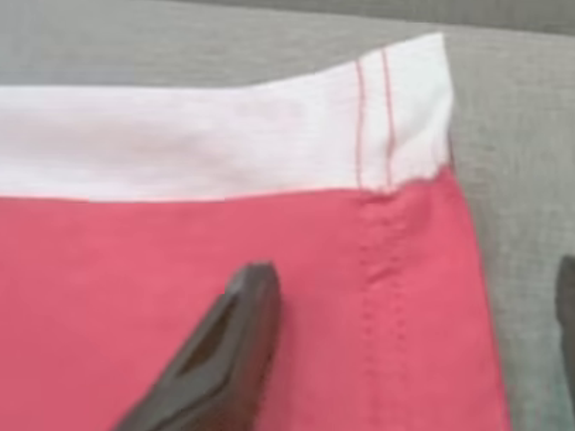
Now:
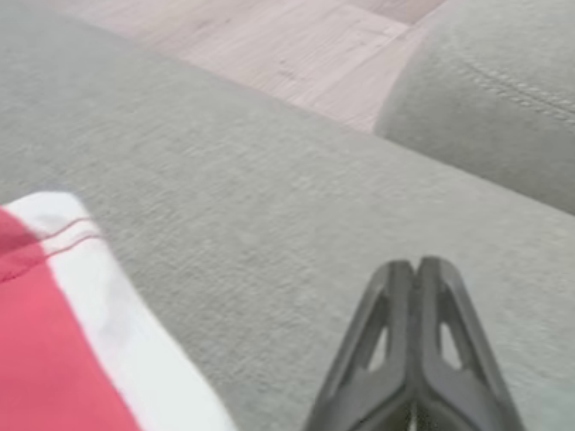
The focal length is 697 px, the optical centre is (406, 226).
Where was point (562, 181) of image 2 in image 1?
out of view
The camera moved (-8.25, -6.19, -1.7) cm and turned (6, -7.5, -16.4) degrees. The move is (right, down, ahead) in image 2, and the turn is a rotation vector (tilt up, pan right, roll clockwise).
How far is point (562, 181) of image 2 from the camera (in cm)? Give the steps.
Same point in image 1: out of view, so can't triangulate
Depth by eye: about 37.2 cm
